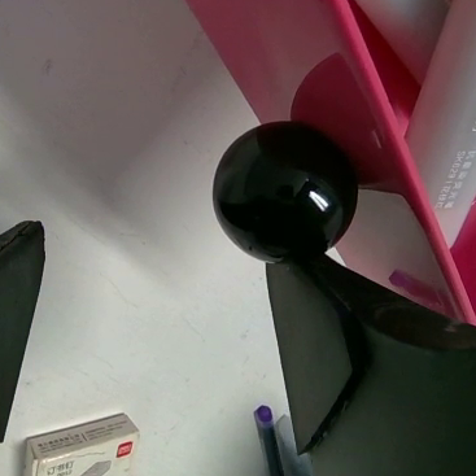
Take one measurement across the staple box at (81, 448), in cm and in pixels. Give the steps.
Physical span ≈ 5.6 cm
Edges: (26, 448), (135, 448)
Apparent span = 135 − 26 = 109 px
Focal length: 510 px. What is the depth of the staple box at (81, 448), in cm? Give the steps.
Distance from the camera = focal length × physical span ÷ apparent span = 510 × 5.6 ÷ 109 = 26.2 cm
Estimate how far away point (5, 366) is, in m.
0.117
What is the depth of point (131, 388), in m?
0.273
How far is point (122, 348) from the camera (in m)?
0.263
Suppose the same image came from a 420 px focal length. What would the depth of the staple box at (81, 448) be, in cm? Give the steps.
Distance from the camera = focal length × physical span ÷ apparent span = 420 × 5.6 ÷ 109 = 21.6 cm
